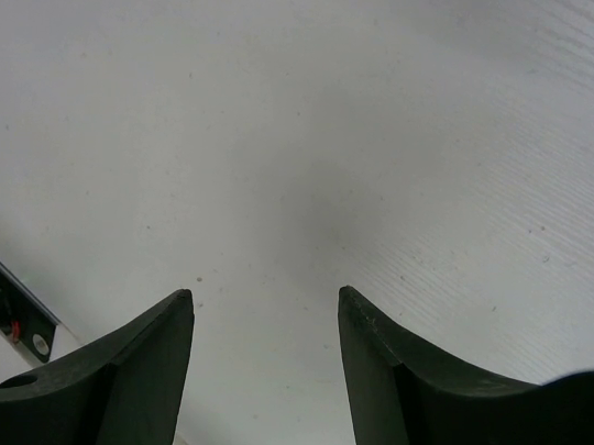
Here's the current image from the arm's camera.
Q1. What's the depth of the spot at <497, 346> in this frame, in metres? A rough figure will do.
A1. 0.28 m.

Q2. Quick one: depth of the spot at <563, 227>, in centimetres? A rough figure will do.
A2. 24 cm.

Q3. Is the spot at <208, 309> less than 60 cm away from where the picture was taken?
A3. Yep.

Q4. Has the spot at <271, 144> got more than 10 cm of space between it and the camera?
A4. Yep.

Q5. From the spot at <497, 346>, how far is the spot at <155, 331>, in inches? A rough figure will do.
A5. 10 in.

